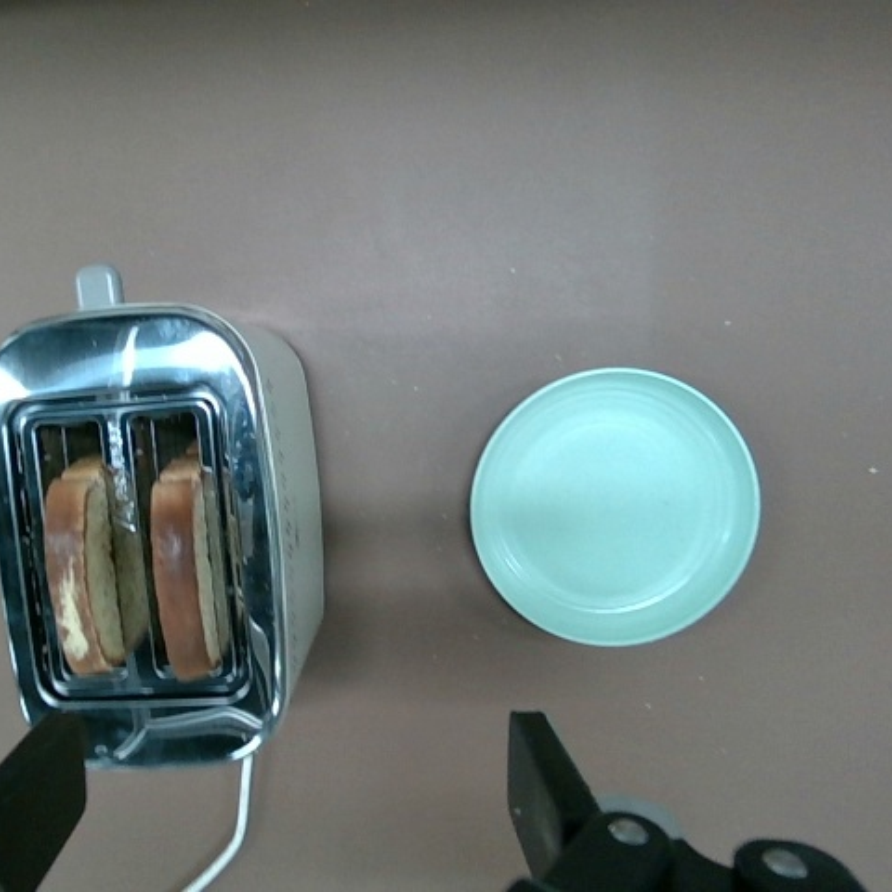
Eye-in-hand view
Should someone behind the camera, looking the same way, grab the mint-green plate at (617,487) with their right or left hand if they want to reach across their body?
1: left 2: right

1: left

With the camera held level facing south, which way from centre lies the mint-green plate at (617,487), west or east?
1: east 2: west

2: west

